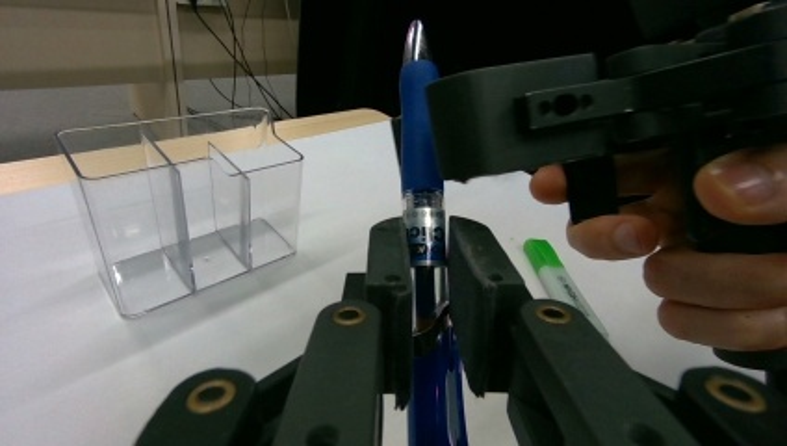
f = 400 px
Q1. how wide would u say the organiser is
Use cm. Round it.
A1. It's about 12 centimeters across.

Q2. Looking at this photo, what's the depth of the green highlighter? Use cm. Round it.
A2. About 33 centimeters from the camera.

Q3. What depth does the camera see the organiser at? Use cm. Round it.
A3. Estimated at 23 centimeters.

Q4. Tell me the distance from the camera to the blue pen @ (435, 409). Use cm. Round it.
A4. It's 9 centimeters away.

